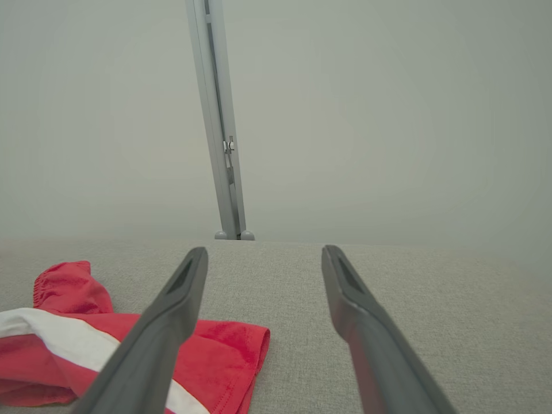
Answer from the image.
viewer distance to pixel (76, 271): 30.6 centimetres
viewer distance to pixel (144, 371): 5.7 centimetres
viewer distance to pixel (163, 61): 66.5 centimetres
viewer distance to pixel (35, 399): 21.2 centimetres
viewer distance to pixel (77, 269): 31.2 centimetres
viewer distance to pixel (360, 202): 70.9 centimetres
